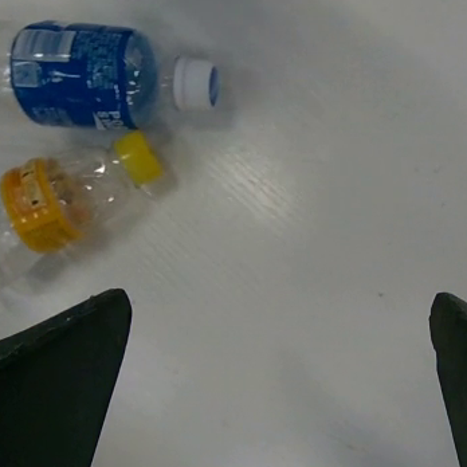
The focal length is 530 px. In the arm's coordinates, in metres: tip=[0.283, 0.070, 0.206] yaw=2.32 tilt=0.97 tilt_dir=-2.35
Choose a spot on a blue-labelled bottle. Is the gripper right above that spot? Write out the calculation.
Blue-labelled bottle: at (51, 73)
Going straight down, the gripper lands at: (307, 295)
Error right in the image ≈ -0.145 m
Error up in the image ≈ 0.126 m
Image right, in the arm's axes = (cos(yaw), sin(yaw)) = (cos(2.32), sin(2.32)) = (-0.681, 0.732)
Image up, in the arm's axes = (-sin(yaw), cos(yaw)) = (-0.732, -0.681)
Move = error right × image right + error up × image up = -0.145 × (-0.681, 0.732) + 0.126 × (-0.732, -0.681) = (0.007, -0.192) m
Goal = tip + move = (0.283, 0.070) + (0.007, -0.192) = (0.290, -0.122) m
Length of the move = √(0.007² + (-0.192)²) = 0.192 m
Lined up (within 0.02 m)? 0.192 ≥ 0.02, so no
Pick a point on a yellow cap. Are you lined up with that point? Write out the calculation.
Yellow cap: at (132, 149)
Going straight down, the gripper lands at: (307, 295)
Error right in the image ≈ -0.106 m
Error up in the image ≈ 0.088 m
Image right, in the arm's axes = (cos(yaw), sin(yaw)) = (cos(2.32), sin(2.32)) = (-0.681, 0.732)
Image up, in the arm's axes = (-sin(yaw), cos(yaw)) = (-0.732, -0.681)
Move = error right × image right + error up × image up = -0.106 × (-0.681, 0.732) + 0.088 × (-0.732, -0.681) = (0.008, -0.138) m
Goal = tip + move = (0.283, 0.070) + (0.008, -0.138) = (0.291, -0.068) m
Length of the move = √(0.008² + (-0.138)²) = 0.138 m
Lined up (within 0.02 m)? 0.138 ≥ 0.02, so no
